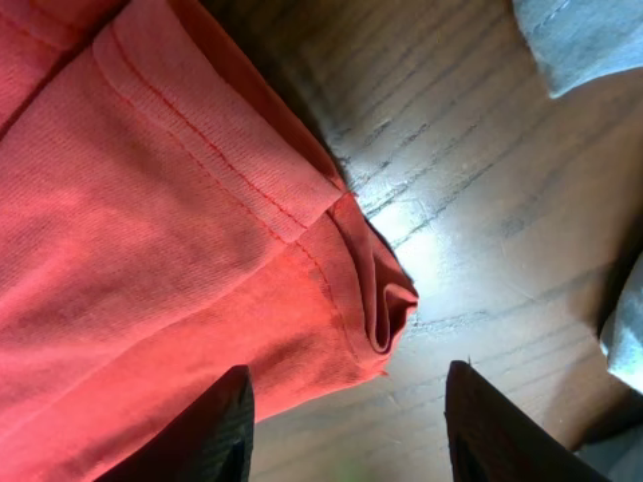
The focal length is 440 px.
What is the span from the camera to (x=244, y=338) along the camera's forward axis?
146 mm

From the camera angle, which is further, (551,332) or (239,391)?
(551,332)

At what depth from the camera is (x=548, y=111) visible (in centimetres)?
11.1

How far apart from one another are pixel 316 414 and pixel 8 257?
122 millimetres

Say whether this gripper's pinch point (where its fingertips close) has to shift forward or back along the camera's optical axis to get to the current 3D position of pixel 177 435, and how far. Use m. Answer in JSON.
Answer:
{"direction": "back", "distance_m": 0.030}

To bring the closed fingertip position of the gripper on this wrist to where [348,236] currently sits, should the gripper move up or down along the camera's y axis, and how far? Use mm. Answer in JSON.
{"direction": "up", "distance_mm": 36}

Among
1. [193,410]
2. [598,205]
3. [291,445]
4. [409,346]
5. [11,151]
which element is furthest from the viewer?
[291,445]

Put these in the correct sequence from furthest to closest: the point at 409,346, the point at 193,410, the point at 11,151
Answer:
the point at 409,346 > the point at 11,151 > the point at 193,410

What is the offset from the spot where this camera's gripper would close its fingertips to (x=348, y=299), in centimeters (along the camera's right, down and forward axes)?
(0.3, -1.7, 3.9)

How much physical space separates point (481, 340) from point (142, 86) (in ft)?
0.462

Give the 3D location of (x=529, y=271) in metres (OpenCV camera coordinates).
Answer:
(0.071, 0.010, 0.144)

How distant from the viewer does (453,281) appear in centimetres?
14.4

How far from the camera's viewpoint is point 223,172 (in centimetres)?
10.4

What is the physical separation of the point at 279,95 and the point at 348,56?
0.018 metres

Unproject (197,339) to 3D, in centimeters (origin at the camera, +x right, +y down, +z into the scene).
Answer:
(-4.0, 3.2, 14.5)

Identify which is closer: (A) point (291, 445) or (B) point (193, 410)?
(B) point (193, 410)

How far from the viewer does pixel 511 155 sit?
0.118 meters

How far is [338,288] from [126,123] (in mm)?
71

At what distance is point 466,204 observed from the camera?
126mm

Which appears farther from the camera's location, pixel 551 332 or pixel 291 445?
pixel 291 445

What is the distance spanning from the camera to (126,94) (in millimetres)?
93

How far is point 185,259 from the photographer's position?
120 mm

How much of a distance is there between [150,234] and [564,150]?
0.379 feet

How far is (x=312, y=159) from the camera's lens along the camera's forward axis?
109 mm

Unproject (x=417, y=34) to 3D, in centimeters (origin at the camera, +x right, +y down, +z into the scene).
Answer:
(2.2, -4.7, 9.7)

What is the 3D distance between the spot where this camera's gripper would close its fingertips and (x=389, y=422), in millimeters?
108

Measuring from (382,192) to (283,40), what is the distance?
1.84 inches
